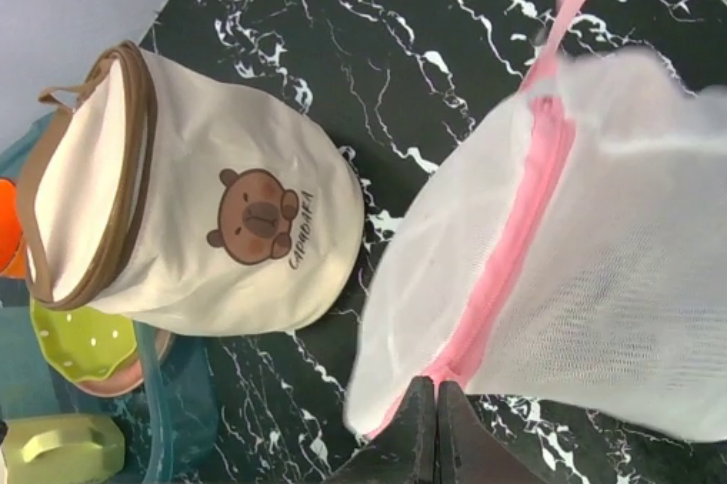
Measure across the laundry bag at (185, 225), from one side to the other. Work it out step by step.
True size ~ 16.9 cm
Edges: (158, 326), (223, 85)
Size in the image = sqrt((223 - 158)**2 + (326 - 85)**2) = 250 px
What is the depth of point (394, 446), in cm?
9.9
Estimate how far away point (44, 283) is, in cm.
33.8
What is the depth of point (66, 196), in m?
0.331
